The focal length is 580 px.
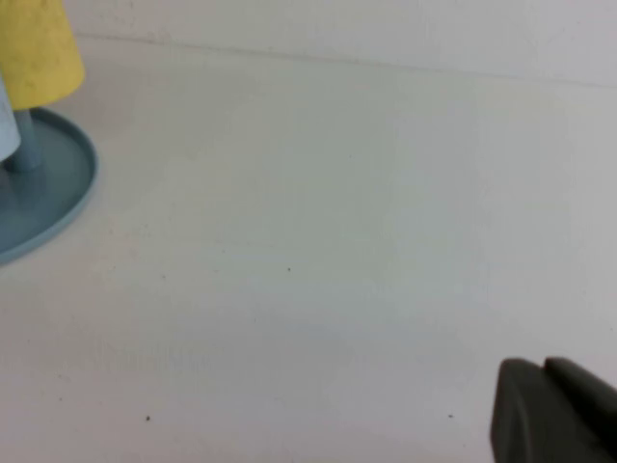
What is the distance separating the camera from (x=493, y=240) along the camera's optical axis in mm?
390

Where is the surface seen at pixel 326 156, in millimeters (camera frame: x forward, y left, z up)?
(443, -15, 66)

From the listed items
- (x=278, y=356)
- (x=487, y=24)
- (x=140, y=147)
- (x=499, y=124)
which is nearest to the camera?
(x=278, y=356)

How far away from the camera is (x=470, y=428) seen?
0.280m

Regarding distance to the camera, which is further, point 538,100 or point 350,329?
point 538,100

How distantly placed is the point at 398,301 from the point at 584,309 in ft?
0.371

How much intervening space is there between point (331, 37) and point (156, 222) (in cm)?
30.5

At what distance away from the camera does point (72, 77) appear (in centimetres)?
34.9

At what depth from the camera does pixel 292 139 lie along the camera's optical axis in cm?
45.7

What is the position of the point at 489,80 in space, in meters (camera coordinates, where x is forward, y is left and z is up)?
(0.578, -0.179, 0.160)

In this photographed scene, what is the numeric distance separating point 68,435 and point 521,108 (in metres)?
0.461

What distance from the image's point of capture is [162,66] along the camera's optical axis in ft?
1.716

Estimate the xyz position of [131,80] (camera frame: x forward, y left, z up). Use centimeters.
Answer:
(49.8, 14.8, 13.8)

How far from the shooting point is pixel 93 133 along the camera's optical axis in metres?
0.432

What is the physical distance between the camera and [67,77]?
34.5cm

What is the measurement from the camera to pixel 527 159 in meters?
0.473

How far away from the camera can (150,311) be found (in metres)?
0.311

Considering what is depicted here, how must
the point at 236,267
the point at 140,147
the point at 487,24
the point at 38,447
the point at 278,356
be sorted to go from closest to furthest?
the point at 38,447
the point at 278,356
the point at 236,267
the point at 140,147
the point at 487,24

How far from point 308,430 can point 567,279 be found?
0.658 ft

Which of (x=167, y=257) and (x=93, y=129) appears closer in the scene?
(x=167, y=257)

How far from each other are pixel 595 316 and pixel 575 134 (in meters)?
0.225

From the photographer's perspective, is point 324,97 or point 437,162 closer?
point 437,162

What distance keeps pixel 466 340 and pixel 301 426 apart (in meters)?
0.107
